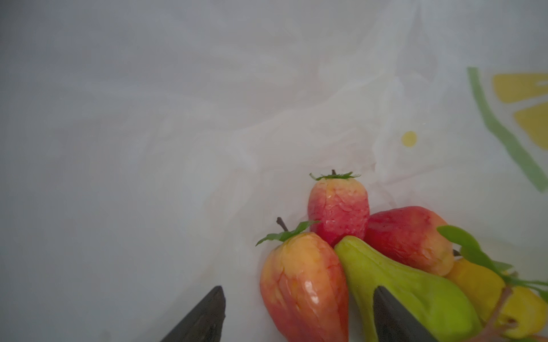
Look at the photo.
From the camera's view, a person staring at the fake fruits hears 'look at the peach-toned fruit near 302,287'. Which way do they turn, right or left?
[1] left
[2] right
-> 1
To move the view from the peach-toned fruit near 302,287 over to the fake fruits, should the camera pan left or right?
[1] left
[2] right
-> 2
